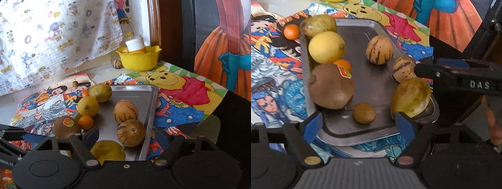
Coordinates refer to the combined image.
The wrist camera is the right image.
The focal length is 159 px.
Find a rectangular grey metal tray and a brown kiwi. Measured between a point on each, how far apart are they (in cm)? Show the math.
Rectangular grey metal tray: pixel (357, 30), depth ≈ 37.5 cm
Brown kiwi: pixel (331, 87), depth ≈ 17.5 cm
Offset across the image ≈ 12.6 cm
Depth offset = 37.5 − 17.5 = 20.0 cm
Distance = √(offset across the image² + depth offset²) = √(12.6² + 20.0²) = 23.6 cm
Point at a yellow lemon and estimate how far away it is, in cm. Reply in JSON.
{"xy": [327, 47], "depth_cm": 23.0}
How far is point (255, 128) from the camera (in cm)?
7.8
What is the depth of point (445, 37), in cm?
80.0
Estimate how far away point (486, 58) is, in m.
0.716
